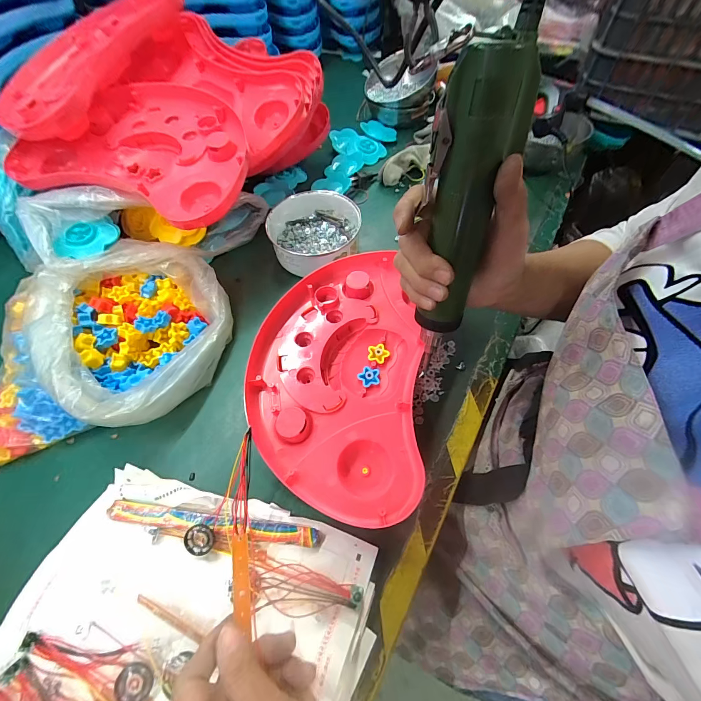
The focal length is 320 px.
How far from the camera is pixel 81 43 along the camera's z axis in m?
0.460

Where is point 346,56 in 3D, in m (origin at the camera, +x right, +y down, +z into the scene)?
(-0.009, -0.676, 0.732)

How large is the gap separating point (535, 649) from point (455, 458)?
17.0 cm

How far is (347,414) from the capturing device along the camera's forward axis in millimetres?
350

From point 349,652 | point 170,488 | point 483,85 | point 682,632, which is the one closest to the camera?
point 682,632

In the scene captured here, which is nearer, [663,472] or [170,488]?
[663,472]

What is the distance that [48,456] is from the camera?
0.362 meters

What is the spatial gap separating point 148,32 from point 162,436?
53.7cm

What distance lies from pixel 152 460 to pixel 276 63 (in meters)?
0.575

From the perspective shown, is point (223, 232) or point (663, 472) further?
point (223, 232)

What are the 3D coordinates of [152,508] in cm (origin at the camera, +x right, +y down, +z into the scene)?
(-19.8, 15.8, 31.9)

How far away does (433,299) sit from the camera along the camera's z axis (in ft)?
0.833

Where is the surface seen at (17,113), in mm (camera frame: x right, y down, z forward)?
(-448, -319, 429)

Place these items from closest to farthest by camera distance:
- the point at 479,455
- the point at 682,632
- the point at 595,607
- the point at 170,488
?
the point at 682,632 < the point at 595,607 < the point at 170,488 < the point at 479,455

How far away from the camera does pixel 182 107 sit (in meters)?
0.449

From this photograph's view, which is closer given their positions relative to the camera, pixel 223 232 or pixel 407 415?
pixel 407 415

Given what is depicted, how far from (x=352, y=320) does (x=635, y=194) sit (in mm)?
895

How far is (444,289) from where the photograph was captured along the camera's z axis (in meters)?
0.245

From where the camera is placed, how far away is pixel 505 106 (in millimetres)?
183

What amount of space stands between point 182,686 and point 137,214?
559 mm

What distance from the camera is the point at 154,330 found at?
41.9 centimetres

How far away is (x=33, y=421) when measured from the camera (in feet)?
1.144

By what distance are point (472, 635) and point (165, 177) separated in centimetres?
64.5
